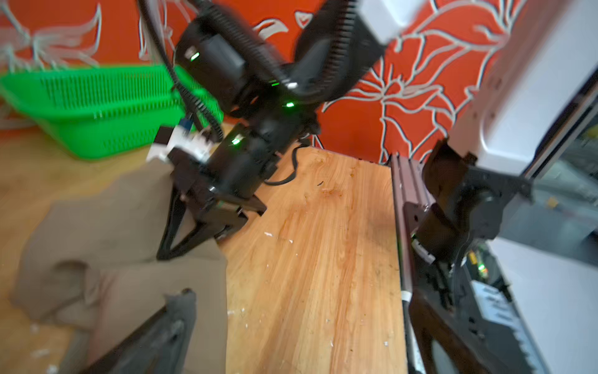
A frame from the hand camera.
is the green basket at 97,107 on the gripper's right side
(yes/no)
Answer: no
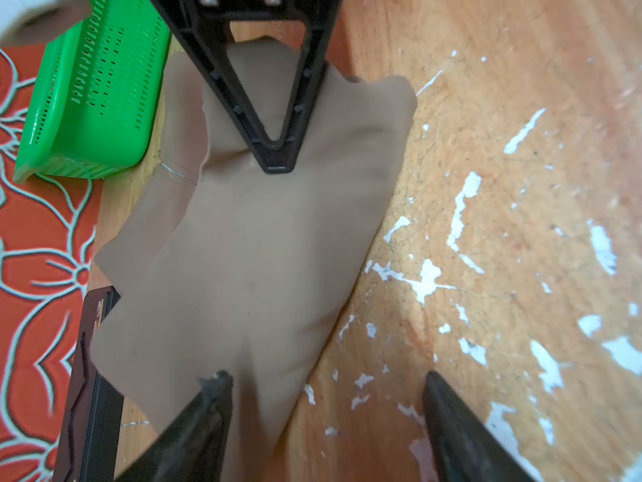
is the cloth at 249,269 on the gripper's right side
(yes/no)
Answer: no
